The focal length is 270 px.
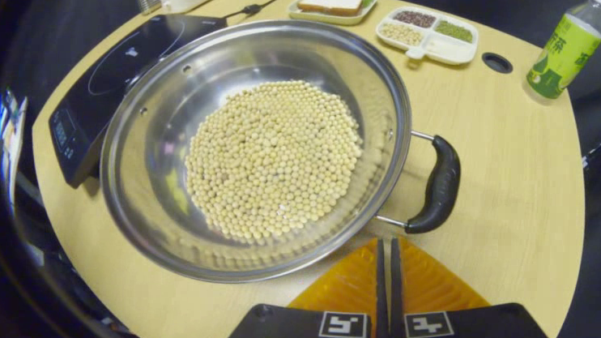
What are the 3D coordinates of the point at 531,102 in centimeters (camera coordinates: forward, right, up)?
(24.4, 31.5, 10.1)

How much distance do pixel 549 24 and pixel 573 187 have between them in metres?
0.523

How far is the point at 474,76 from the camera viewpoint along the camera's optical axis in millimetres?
282

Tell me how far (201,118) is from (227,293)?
0.632 ft

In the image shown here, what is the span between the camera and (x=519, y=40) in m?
0.321

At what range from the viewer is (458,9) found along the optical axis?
17.23 inches

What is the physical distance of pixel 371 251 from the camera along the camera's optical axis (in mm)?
130

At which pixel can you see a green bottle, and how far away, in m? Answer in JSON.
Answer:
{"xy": [564, 56], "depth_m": 0.162}

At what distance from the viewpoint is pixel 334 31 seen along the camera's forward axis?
0.722 ft

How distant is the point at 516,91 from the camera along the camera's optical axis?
0.848 feet

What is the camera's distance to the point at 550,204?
6.92 inches

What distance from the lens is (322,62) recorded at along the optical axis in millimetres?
244

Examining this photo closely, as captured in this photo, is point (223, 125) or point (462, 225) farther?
point (223, 125)

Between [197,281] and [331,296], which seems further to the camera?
[197,281]

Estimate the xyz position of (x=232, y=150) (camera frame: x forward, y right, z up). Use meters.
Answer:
(0.244, -0.066, 0.018)

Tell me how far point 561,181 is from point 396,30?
13.68 inches

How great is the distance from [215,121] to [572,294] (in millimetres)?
423

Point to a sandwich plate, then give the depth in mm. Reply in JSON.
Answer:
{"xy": [334, 1], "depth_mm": 364}

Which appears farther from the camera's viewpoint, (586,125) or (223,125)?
(586,125)

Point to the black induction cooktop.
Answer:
(106,75)

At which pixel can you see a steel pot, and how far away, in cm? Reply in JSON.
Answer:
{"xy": [187, 87], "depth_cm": 25.5}
